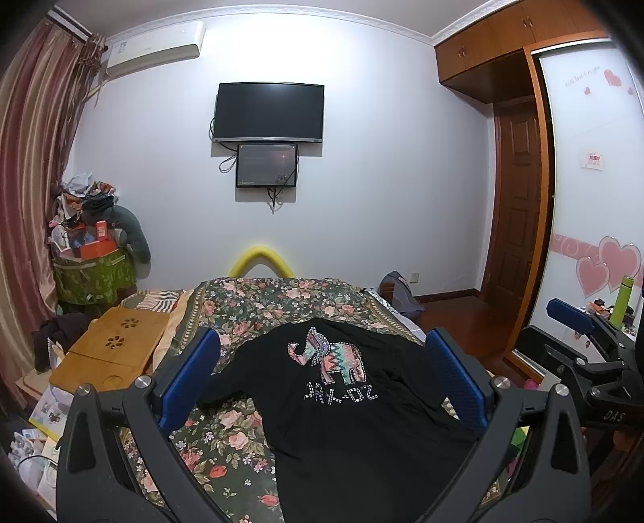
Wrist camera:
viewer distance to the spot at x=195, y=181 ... 1.46 m.
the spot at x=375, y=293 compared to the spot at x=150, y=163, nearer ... The spot at x=375, y=293.
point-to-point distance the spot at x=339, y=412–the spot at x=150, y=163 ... 1.85 m.
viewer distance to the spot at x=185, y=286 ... 1.62 m.
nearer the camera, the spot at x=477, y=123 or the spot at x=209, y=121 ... The spot at x=209, y=121.
